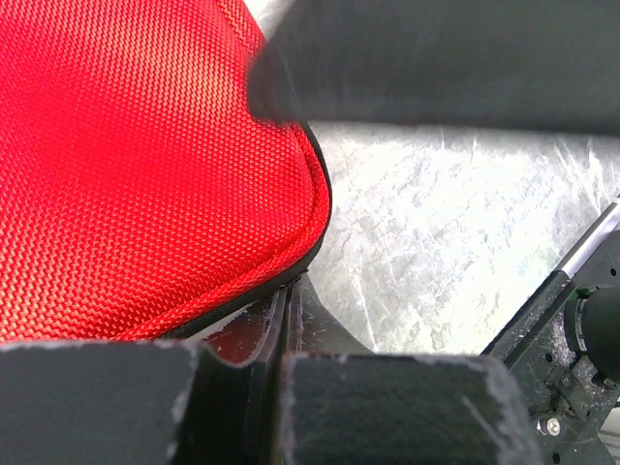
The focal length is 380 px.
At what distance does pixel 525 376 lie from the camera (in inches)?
9.09

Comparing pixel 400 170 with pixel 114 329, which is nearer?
pixel 114 329

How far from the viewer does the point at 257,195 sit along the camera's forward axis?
11.5 centimetres

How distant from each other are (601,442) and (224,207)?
28.1 centimetres

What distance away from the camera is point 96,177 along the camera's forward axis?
0.337 feet

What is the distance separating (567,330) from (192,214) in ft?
0.844

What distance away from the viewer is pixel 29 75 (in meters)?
0.108

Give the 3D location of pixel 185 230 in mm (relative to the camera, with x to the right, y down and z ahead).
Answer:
(-34, -1, 104)

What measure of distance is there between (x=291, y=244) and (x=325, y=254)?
10.6cm

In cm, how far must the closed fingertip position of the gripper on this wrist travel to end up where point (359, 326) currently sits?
8.0

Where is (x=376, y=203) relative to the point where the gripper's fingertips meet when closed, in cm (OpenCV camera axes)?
(4.9, -3.7, 9.1)

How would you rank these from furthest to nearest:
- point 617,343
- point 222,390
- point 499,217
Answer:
point 499,217
point 617,343
point 222,390

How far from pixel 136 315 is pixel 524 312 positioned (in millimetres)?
250

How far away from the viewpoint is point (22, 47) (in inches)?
4.32

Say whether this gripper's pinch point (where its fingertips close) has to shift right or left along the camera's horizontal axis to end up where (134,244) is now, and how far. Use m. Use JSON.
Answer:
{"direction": "left", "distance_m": 0.040}

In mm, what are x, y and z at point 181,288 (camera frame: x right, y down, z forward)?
(-33, 14, 99)

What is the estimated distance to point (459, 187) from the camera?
0.878ft

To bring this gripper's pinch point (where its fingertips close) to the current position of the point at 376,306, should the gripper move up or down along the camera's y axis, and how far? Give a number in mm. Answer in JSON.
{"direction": "down", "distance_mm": 24}

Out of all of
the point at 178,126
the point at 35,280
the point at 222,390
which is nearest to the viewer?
the point at 222,390

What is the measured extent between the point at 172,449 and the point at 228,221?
8.1cm

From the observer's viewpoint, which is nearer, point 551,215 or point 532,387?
point 532,387

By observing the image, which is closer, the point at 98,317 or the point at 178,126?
the point at 98,317

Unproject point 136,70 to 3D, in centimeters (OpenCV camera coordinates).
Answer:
(-5.3, -5.1, 11.6)

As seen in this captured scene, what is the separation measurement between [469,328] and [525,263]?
7.3 cm

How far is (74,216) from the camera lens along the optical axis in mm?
98

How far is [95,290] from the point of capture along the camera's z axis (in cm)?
9.4

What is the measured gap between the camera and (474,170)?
278 millimetres
